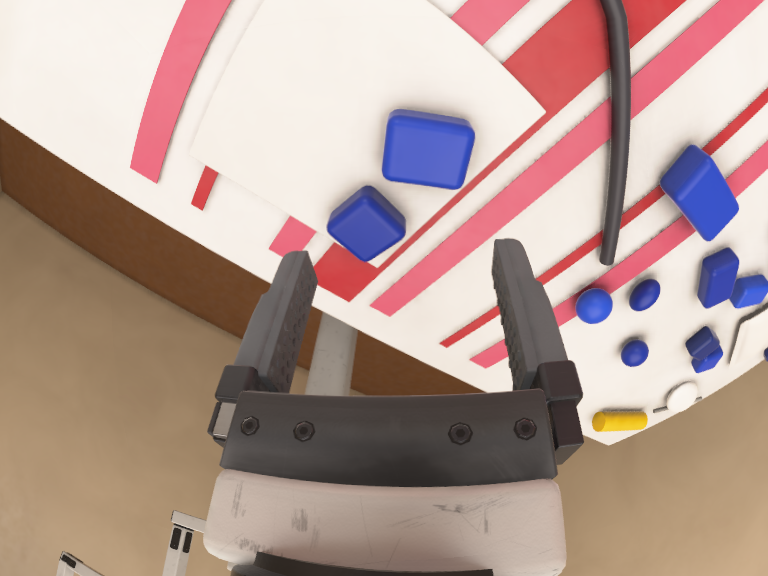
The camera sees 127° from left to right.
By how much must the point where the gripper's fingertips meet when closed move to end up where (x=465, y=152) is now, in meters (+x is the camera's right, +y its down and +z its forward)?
(0.047, -0.079, 0.083)

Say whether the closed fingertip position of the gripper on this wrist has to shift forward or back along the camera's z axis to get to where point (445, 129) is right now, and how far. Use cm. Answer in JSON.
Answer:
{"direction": "forward", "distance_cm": 7.4}

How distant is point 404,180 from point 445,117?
2.07 inches

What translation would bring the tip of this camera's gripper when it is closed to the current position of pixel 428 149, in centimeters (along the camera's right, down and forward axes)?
(2.3, -8.0, 8.4)

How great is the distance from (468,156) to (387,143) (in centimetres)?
5.5

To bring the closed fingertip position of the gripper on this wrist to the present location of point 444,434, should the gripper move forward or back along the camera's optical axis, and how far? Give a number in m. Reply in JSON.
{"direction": "back", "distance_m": 0.068}

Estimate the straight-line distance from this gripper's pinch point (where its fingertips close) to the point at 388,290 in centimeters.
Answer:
21.7

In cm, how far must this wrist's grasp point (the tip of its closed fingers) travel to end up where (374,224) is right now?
13.5

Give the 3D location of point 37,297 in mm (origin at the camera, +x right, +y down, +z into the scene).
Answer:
(-1630, 45, 1052)

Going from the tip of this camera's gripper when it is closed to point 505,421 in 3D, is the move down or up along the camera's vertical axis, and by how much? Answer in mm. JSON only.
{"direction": "down", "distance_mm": 37}

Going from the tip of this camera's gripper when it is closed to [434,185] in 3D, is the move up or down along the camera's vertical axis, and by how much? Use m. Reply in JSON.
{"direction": "up", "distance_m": 0.061}

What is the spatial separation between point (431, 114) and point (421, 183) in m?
0.05

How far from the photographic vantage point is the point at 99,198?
1.12 m

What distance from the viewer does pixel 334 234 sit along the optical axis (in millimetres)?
268

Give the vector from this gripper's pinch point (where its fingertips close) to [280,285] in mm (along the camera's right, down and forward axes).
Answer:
(-42, 10, -15)

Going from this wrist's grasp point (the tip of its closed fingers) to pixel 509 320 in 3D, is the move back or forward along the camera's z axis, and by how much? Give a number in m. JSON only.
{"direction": "back", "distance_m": 0.029}

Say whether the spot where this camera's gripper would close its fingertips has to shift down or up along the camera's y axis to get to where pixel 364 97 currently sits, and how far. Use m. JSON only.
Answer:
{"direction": "up", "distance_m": 0.119}

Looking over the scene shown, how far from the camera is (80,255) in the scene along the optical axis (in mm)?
1308

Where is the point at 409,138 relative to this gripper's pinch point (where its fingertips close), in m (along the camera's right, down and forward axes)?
(0.010, -0.086, 0.079)

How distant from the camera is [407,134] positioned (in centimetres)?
20.7
